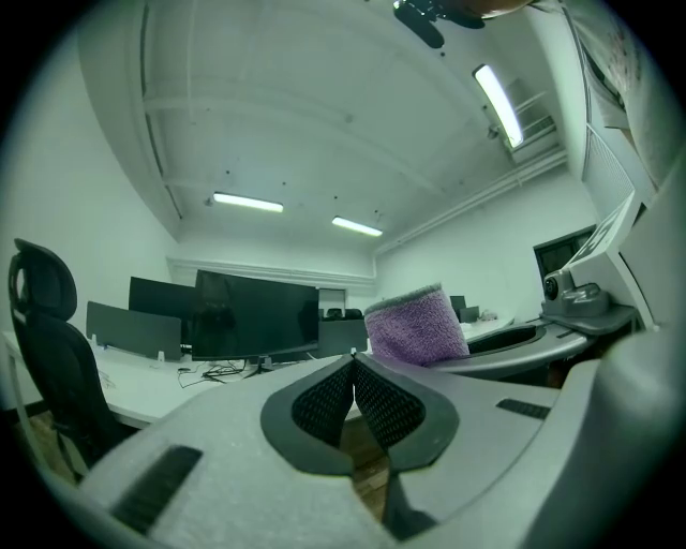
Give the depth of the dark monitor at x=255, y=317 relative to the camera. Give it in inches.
around 26.1 in
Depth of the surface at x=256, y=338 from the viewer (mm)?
around 646 mm
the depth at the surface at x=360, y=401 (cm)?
around 9.2 cm
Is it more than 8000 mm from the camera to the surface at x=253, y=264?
no
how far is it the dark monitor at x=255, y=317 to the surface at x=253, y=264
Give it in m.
around 3.261 m
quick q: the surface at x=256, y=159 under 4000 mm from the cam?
yes
